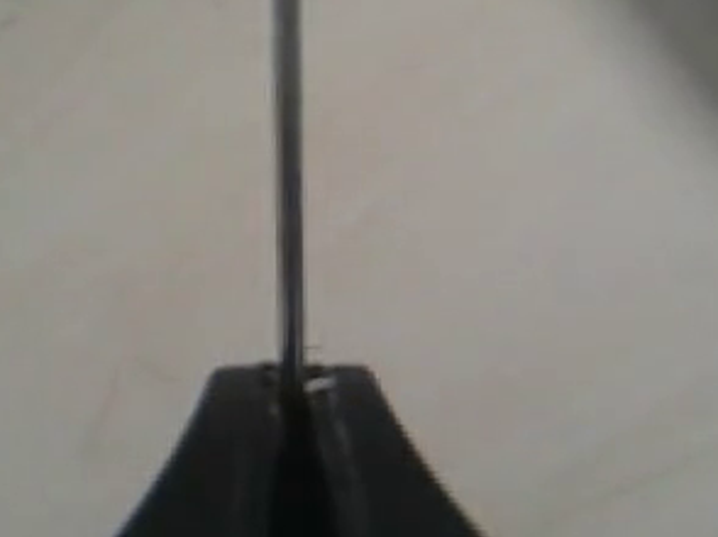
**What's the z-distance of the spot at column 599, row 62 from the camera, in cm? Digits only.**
21.0

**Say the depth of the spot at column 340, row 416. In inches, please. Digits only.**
4.1

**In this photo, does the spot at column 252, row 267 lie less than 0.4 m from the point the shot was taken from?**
Yes.

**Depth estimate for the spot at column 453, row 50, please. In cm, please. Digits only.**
21.2

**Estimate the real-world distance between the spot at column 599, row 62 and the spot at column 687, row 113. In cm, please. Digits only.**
1.7

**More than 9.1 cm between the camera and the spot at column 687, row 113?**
Yes.

